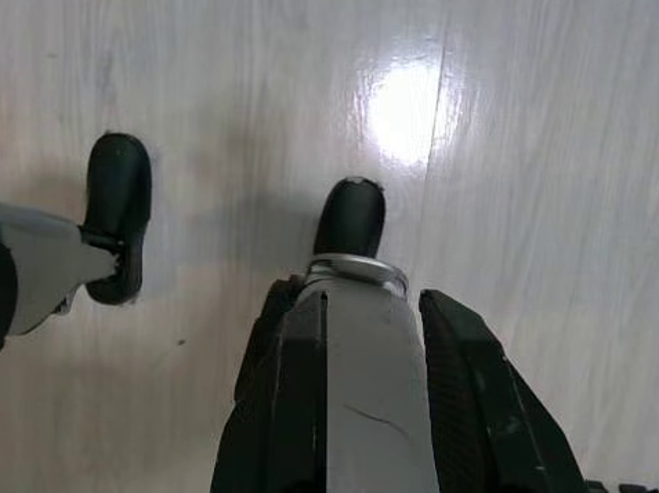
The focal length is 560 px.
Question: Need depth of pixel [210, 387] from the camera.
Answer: Roughly 68.0 centimeters from the viewpoint.

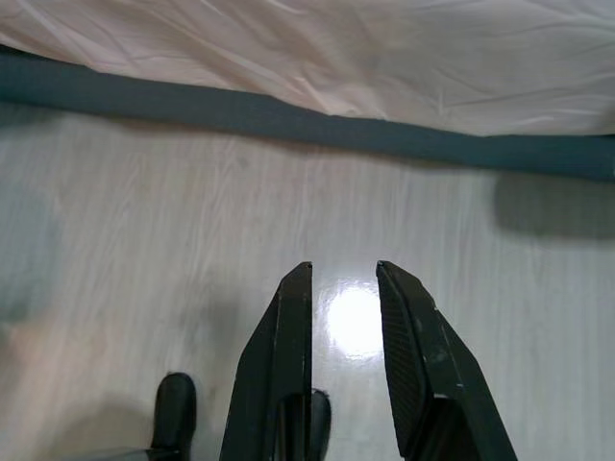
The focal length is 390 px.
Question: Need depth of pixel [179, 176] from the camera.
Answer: Roughly 75.7 centimeters from the viewpoint.

